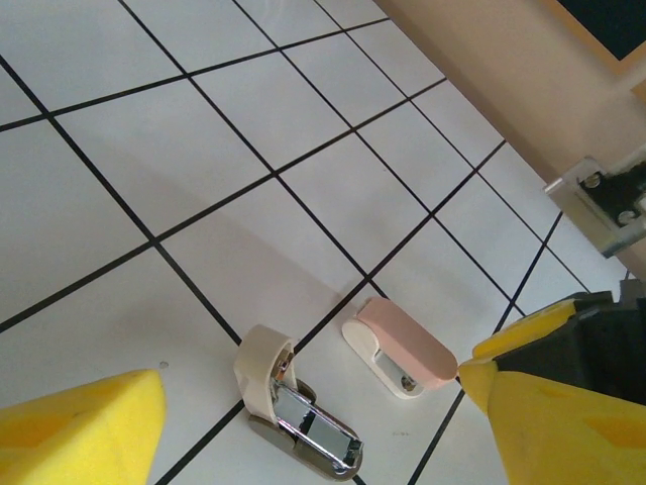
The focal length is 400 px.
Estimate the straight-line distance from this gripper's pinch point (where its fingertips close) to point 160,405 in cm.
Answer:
4.0

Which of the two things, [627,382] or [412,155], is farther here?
[412,155]

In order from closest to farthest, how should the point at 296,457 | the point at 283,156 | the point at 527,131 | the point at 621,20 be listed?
the point at 296,457
the point at 283,156
the point at 621,20
the point at 527,131

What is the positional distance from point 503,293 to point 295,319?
19.5cm

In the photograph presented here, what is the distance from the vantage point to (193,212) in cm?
24.6

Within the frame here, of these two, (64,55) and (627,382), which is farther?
(64,55)

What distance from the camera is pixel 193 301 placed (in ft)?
0.725

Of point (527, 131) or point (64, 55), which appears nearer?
point (64, 55)

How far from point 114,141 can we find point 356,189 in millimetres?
173

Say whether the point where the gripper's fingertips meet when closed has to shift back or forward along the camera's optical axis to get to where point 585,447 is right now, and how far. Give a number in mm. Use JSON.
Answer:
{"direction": "back", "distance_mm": 32}

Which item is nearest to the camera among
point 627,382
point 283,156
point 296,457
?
point 627,382

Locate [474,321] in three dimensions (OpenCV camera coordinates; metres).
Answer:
(0.119, 0.059, 0.307)

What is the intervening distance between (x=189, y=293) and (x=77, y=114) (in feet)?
0.435

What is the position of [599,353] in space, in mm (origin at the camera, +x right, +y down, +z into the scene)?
(112, 44, 160)

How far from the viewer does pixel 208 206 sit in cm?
25.2

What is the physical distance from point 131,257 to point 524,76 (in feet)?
1.569

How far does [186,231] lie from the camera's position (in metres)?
0.238

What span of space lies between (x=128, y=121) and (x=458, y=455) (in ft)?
0.977

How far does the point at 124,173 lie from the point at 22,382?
12.3 centimetres

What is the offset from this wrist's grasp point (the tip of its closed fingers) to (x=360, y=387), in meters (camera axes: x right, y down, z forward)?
(0.023, 0.052, 0.148)

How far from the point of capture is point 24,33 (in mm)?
252

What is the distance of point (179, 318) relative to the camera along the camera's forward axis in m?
0.214

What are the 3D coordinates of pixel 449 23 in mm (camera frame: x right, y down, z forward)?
(161, -276, 495)

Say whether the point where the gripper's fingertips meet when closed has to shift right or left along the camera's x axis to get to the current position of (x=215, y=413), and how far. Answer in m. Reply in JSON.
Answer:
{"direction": "left", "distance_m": 0.055}

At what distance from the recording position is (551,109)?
1.553ft

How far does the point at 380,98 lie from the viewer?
389 millimetres

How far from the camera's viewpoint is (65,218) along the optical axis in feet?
0.694
